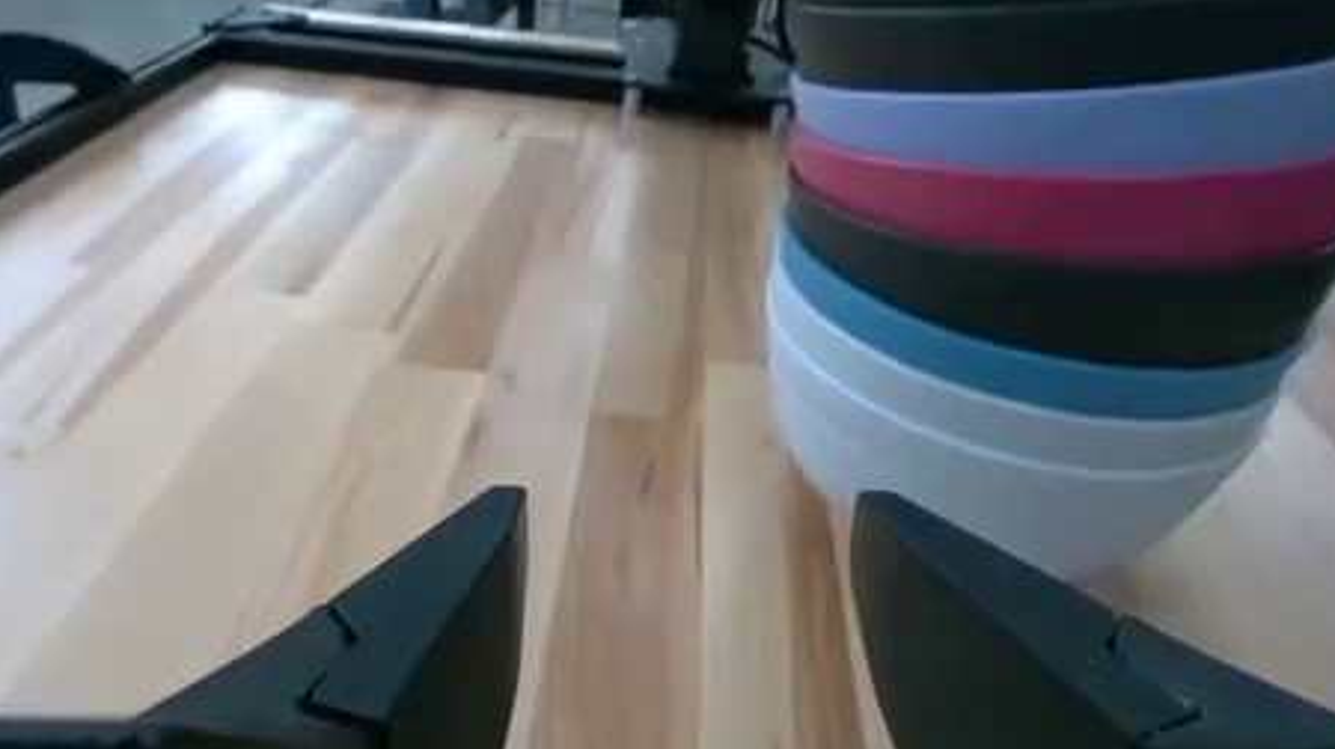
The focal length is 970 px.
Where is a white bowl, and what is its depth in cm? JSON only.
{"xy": [1071, 521], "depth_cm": 24.2}
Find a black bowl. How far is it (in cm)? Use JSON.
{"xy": [1262, 25], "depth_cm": 18.9}
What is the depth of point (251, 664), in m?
0.07
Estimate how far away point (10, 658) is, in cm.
25.4
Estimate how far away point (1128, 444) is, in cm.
22.6
